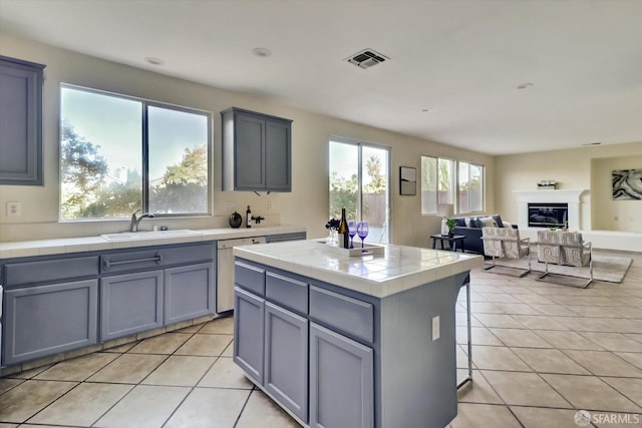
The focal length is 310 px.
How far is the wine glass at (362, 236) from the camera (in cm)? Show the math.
Edge pixels: (363, 221), (363, 247)
Actual size ≈ 17.5 cm
Size in the image = 247 - 221 = 26 px
Depth = focal length * actual size / size in the image = 310 * 17.5 / 26 = 208.7 cm
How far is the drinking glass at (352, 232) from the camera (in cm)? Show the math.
Edge pixels: (352, 220), (353, 247)
Actual size ≈ 18.4 cm
Size in the image = sqrt((353 - 352)^2 + (247 - 220)^2) = 27 px
Depth = focal length * actual size / size in the image = 310 * 18.4 / 27 = 211.3 cm
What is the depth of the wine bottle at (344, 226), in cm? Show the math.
Edge pixels: (342, 208), (344, 248)
Actual size ≈ 27.0 cm
Size in the image = sqrt((344 - 342)^2 + (248 - 208)^2) = 40 px
Depth = focal length * actual size / size in the image = 310 * 27.0 / 40 = 209.2 cm
